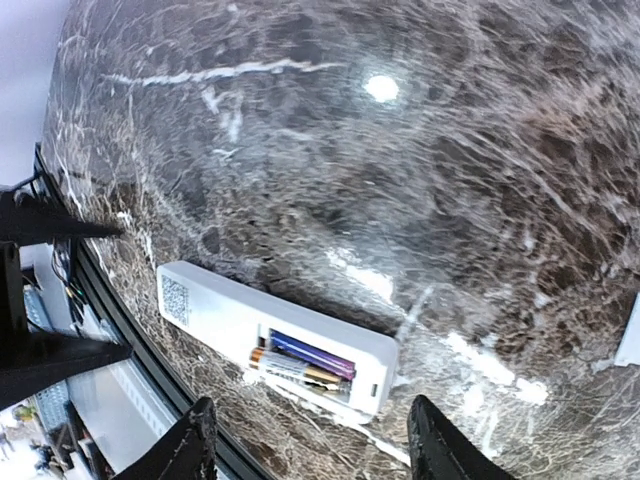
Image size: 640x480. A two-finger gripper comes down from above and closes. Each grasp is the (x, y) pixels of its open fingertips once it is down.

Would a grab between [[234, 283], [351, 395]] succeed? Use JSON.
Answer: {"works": false, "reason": "too_narrow"}

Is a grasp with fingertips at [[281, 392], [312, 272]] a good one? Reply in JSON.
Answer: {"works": true}

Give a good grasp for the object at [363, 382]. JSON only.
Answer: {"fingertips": [[262, 259], [269, 385]]}

